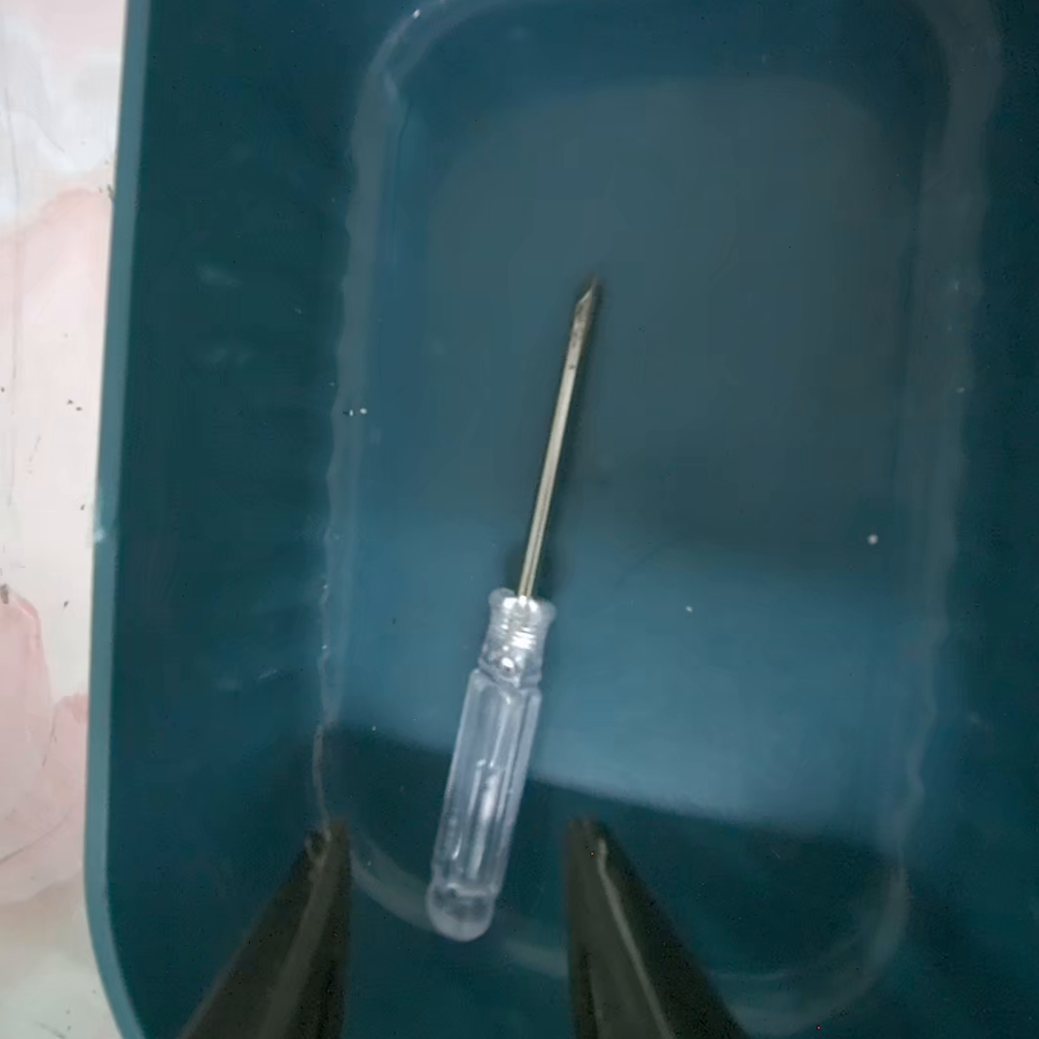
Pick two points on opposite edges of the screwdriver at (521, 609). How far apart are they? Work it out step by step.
Physical size ~ 15.3 cm
Edge pixels: (453, 940), (591, 278)
Apparent size = sqrt((591 - 453)**2 + (940 - 278)**2) = 676 px
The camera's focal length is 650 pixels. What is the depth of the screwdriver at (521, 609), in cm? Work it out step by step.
Distance = focal length * physical size / apparent size = 650 * 15.3 / 676 = 14.7 cm
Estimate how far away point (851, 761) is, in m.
0.137
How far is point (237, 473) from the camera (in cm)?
14.4
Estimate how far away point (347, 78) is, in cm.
15.9
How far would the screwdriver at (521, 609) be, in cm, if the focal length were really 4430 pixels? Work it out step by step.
Distance = focal length * physical size / apparent size = 4430 * 15.3 / 676 = 100.3 cm
